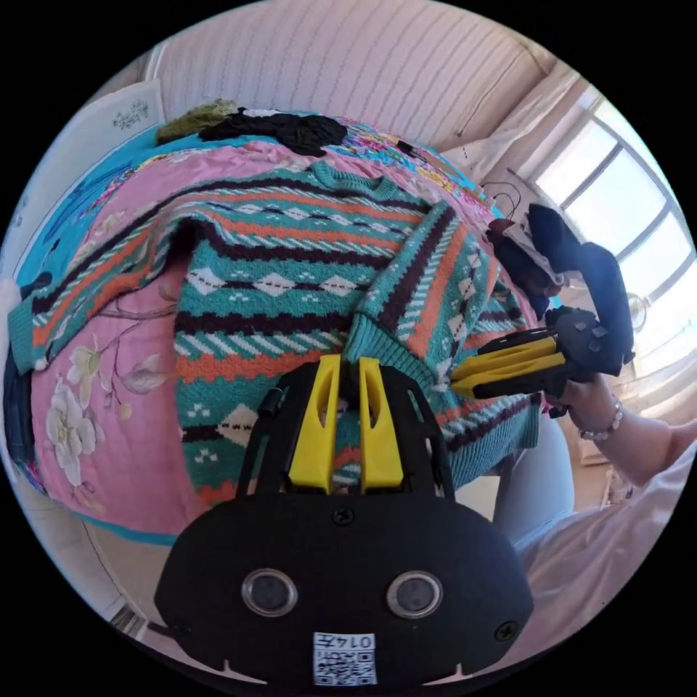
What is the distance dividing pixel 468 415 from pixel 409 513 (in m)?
0.236

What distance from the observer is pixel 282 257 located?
8.56 inches

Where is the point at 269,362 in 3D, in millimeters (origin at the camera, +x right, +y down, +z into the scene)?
(-72, 5, 177)

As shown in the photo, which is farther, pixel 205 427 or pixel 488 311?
pixel 488 311

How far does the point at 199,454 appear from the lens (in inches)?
5.17

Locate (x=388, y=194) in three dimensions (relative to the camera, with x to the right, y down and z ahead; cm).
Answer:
(8.6, -36.0, 36.7)

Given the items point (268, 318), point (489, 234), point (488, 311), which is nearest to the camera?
point (268, 318)

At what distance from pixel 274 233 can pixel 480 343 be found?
0.335 m

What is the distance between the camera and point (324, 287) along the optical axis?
0.736 ft

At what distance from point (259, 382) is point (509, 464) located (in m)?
0.599

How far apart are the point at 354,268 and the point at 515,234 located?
2.123ft

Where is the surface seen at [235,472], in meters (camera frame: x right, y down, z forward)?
(-0.093, 0.094, 0.137)

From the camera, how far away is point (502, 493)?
348 millimetres

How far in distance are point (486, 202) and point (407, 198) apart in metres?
0.989

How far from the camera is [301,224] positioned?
0.245m

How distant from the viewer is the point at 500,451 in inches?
10.39

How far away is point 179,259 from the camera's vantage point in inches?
7.19

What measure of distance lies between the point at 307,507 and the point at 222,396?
0.142 meters

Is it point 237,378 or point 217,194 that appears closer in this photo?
point 237,378

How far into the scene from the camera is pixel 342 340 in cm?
20.8

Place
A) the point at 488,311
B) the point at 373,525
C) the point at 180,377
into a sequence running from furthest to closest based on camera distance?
the point at 488,311 → the point at 180,377 → the point at 373,525

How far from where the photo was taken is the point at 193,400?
0.140 metres

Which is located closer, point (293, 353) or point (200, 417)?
point (200, 417)
